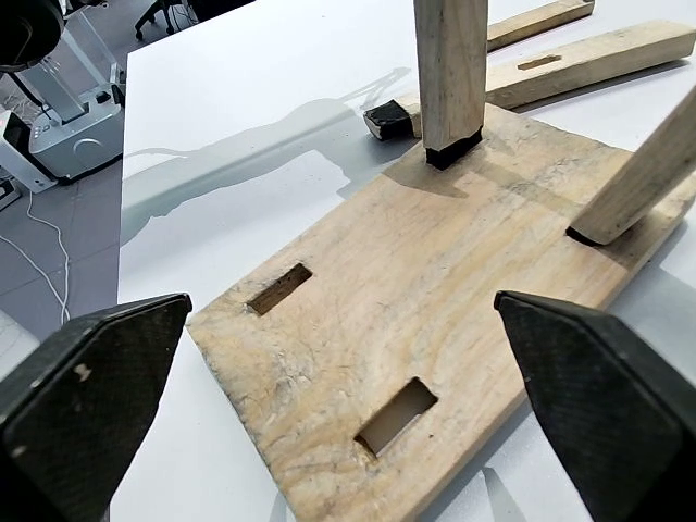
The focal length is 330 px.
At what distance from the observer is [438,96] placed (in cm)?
17.5

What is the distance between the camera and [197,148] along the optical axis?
32.5 cm

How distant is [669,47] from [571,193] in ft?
0.567

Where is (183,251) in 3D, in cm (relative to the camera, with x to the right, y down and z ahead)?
(-12.3, -2.2, 25.1)

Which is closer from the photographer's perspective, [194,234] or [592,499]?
[592,499]

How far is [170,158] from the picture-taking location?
0.327 m

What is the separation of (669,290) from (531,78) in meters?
0.167

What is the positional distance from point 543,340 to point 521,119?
184mm

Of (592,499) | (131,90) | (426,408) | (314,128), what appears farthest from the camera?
(131,90)

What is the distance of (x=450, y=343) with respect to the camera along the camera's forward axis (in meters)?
0.139

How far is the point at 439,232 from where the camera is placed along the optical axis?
173mm

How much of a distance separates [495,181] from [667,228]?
0.253ft

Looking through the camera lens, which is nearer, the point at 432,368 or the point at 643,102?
the point at 432,368

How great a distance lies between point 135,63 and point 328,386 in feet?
1.946

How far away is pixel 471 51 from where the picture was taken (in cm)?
16.5

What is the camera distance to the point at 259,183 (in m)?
0.274

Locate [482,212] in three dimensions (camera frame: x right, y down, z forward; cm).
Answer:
(7.2, -3.6, 17.4)

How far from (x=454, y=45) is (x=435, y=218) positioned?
8.2 centimetres

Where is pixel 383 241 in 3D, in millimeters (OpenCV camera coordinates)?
(21, -21, 179)

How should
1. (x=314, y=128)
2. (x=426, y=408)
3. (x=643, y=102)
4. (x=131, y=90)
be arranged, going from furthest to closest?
1. (x=131, y=90)
2. (x=314, y=128)
3. (x=643, y=102)
4. (x=426, y=408)

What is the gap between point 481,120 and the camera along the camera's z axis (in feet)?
0.641

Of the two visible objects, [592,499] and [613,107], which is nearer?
[592,499]

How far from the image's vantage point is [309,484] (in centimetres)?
12.1
